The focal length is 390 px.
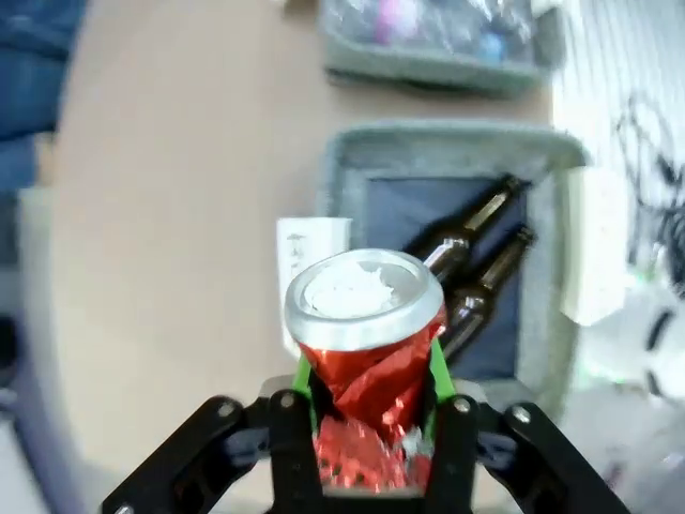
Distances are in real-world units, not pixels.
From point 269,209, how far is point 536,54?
1.039 feet

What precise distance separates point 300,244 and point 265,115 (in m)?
0.151

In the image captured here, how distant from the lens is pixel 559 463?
0.256ft

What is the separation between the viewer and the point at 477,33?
1.020ft

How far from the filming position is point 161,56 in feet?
1.232

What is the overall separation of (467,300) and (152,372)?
35.9 cm

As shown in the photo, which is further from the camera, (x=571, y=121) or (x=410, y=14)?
(x=571, y=121)

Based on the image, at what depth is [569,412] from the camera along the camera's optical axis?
398mm

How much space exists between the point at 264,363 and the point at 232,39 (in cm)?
36.1

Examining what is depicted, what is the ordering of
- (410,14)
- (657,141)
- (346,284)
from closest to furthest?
(346,284) → (410,14) → (657,141)

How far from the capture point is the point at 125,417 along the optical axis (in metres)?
0.421

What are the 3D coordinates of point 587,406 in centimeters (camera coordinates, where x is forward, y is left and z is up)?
(39.6, -30.6, -18.0)

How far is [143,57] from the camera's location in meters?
0.376

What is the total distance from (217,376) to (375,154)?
290 mm

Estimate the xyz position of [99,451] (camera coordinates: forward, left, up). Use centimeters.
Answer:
(43.1, 34.9, -27.0)

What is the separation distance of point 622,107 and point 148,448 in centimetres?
73.8

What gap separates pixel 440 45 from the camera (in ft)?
1.023

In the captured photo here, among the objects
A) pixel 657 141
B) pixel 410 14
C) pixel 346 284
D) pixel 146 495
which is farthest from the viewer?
pixel 657 141

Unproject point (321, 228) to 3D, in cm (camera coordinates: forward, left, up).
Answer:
(29.9, 1.6, 2.6)

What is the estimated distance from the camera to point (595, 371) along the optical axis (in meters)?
0.392

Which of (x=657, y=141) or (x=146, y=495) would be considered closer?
(x=146, y=495)

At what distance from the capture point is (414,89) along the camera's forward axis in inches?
14.57

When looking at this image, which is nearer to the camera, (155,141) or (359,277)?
(359,277)
